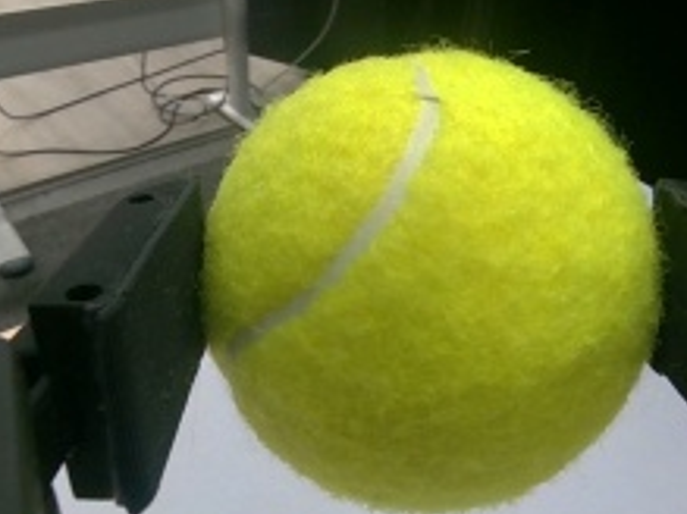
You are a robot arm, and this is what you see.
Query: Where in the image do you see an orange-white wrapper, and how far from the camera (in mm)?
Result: no orange-white wrapper in view
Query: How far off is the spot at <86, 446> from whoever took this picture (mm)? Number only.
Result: 81
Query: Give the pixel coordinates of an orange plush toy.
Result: not in the image
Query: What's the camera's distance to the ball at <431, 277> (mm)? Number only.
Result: 83
